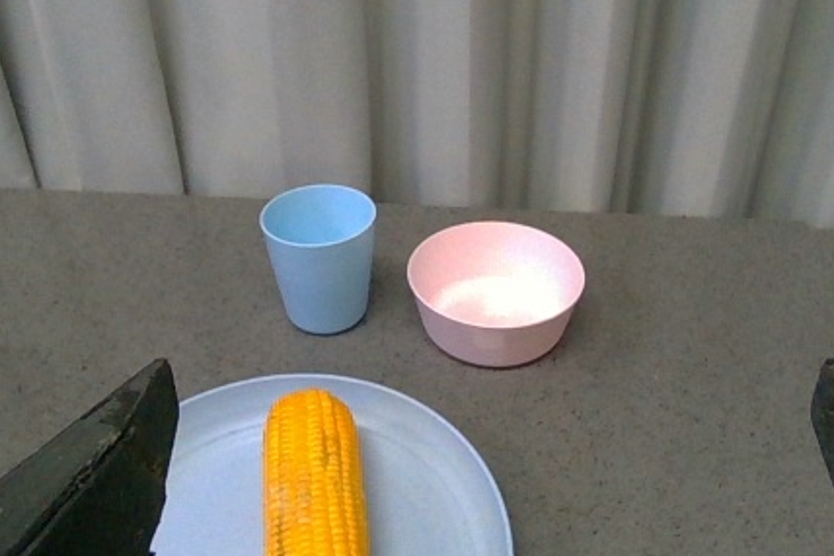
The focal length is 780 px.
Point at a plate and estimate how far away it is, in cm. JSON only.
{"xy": [443, 551], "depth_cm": 38.0}
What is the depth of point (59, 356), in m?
0.524
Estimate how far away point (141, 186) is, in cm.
70.9
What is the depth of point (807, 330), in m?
0.535
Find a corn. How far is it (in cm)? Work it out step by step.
Pixel: (312, 463)
Opposite edges: (266, 529), (367, 524)
Size in pixels = sqrt((367 - 266)^2 + (529 - 524)^2) = 101 px
Physical size: about 4.6 cm
Depth = focal length * physical size / size in pixels = 780 * 4.6 / 101 = 35.5 cm
